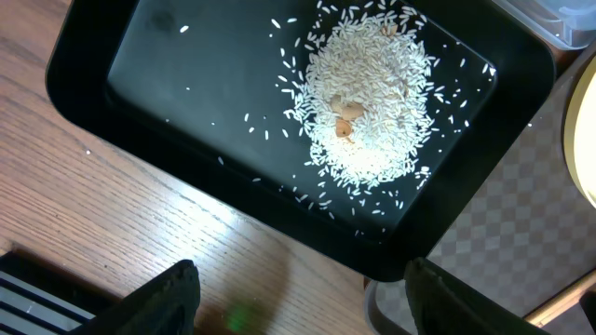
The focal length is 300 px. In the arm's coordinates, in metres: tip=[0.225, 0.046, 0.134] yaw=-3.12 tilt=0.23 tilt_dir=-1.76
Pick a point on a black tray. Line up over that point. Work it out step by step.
Black tray: pixel (121, 93)
Where the gripper would land: (290, 168)
Error right in the image ≈ -0.122 m
Error up in the image ≈ 0.057 m
Image right, in the arm's axes = (cos(yaw), sin(yaw)) = (cos(-3.12), sin(-3.12)) = (-1.000, -0.022)
Image up, in the arm's axes = (-sin(yaw), cos(yaw)) = (0.022, -1.000)
Move = error right × image right + error up × image up = -0.122 × (-1.000, -0.022) + 0.057 × (0.022, -1.000) = (0.123, -0.054) m
New position = tip + move = (0.225, 0.046) + (0.123, -0.054) = (0.348, -0.008) m
Length of the move = √(0.123² + (-0.054)²) = 0.134 m
Already lined up (within 0.02 m)? 0.134 ≥ 0.02, so no
